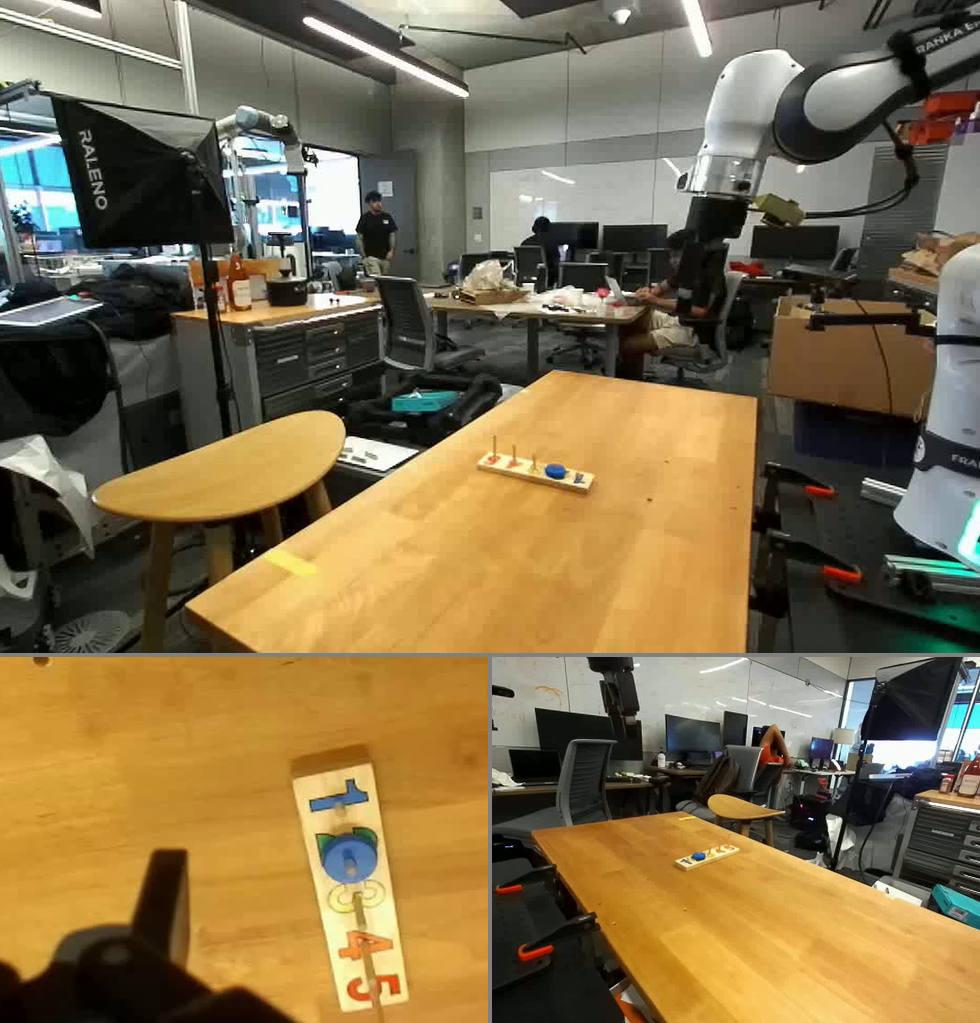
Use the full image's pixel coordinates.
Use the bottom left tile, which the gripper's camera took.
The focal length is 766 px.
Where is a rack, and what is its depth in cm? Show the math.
Location: (335, 927)
Edge pixels: (318, 901), (392, 888)
Apparent size = √((392 - 318)² + (901 - 888)²) = 75 px
True size ≈ 5.4 cm
Distance = focal length · true size / apparent size = 766 · 5.4 / 75 = 55.2 cm
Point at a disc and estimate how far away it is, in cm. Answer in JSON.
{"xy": [345, 860], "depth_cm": 53.0}
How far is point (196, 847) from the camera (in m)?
0.543
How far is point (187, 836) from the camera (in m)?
0.537
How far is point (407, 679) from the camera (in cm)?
48.4
